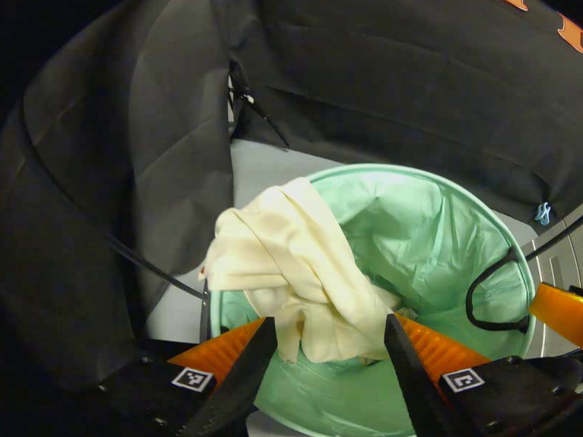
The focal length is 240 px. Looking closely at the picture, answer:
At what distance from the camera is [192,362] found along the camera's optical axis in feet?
0.272

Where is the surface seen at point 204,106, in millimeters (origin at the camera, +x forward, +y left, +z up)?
(594, 275, 377)

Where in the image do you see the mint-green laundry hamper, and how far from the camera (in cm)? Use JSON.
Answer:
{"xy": [441, 219], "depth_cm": 27.4}

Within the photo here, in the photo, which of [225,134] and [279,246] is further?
[225,134]

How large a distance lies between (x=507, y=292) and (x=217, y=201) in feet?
2.486

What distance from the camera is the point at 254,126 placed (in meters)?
0.846

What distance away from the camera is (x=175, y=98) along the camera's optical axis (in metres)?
0.512

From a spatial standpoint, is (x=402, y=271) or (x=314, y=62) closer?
(x=402, y=271)

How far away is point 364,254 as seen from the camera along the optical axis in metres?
0.406

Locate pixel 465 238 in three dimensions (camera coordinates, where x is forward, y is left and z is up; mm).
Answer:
(255, -236, -32)

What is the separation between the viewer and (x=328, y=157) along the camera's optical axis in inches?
34.80

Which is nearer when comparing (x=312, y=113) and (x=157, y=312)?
(x=157, y=312)

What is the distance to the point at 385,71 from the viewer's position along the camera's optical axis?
532mm

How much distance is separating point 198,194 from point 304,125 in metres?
0.475

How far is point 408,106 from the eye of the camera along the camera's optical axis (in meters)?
0.609

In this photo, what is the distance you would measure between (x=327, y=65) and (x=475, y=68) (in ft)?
1.519

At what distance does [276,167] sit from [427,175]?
65.8 centimetres

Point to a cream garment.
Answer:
(295, 263)

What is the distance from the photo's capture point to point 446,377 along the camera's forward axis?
5.3 centimetres
